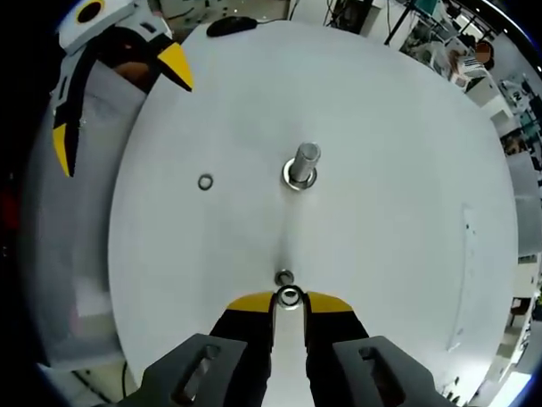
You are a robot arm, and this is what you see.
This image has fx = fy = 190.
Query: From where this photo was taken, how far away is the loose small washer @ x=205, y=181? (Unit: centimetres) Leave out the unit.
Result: 20.3
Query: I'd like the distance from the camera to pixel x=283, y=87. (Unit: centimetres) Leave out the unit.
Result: 23.5
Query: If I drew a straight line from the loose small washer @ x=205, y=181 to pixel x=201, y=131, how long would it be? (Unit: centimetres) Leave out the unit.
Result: 6.9
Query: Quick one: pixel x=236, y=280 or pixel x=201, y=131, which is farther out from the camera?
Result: pixel x=201, y=131
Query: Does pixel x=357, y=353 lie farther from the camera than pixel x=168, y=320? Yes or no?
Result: no
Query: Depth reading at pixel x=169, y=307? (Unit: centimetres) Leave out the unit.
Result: 17.2
